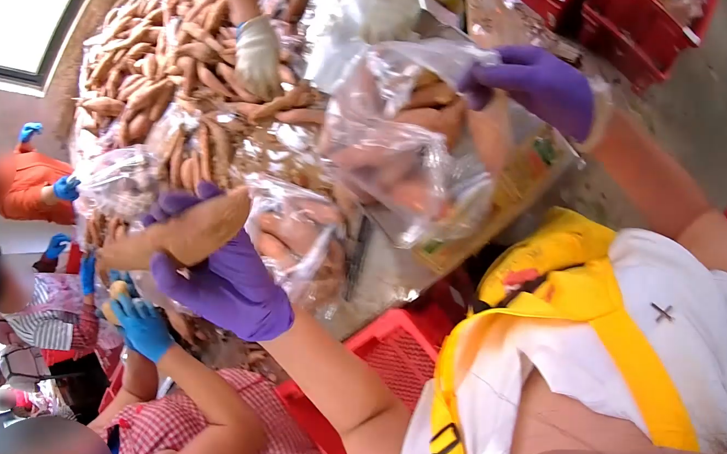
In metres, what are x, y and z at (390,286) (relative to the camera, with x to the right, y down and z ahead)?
(0.057, 0.122, 0.689)

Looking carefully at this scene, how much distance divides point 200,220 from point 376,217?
0.356m

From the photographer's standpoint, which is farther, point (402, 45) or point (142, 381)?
point (142, 381)

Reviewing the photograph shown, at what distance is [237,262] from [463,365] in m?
0.214

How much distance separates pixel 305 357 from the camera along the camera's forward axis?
0.310 meters

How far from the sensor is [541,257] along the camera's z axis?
39.2 cm

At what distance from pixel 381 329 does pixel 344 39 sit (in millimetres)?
645

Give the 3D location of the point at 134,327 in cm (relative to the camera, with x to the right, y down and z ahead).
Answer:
(-44.2, 20.8, 52.4)

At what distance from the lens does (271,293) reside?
0.277 meters

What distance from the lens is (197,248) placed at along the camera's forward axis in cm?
23.7

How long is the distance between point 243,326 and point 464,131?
41.1 cm

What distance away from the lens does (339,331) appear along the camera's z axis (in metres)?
0.743

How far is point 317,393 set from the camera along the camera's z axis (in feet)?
1.080

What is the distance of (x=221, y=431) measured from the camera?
0.492 meters

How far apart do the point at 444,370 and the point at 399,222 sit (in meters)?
0.305

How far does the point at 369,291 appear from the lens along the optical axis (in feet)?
2.297

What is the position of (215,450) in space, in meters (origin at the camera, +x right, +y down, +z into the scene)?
(-0.253, 0.409, 0.461)

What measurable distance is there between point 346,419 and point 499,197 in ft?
1.383

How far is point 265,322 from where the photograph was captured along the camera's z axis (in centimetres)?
27.5
